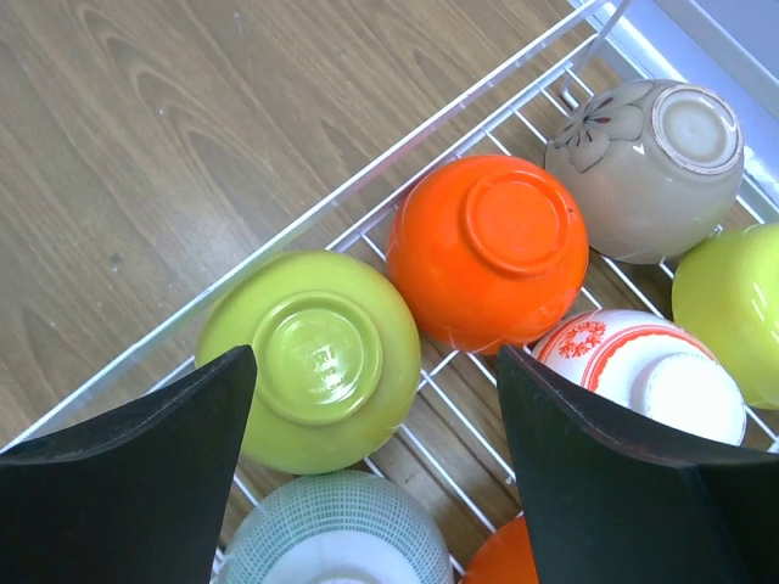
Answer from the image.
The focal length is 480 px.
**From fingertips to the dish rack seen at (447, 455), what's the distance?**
168 millimeters

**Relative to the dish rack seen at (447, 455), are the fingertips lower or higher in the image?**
higher

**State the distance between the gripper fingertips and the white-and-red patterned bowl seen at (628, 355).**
140 millimeters

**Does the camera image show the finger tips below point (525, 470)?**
no

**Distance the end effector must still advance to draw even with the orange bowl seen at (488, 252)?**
72 millimeters

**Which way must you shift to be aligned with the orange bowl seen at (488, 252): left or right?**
right

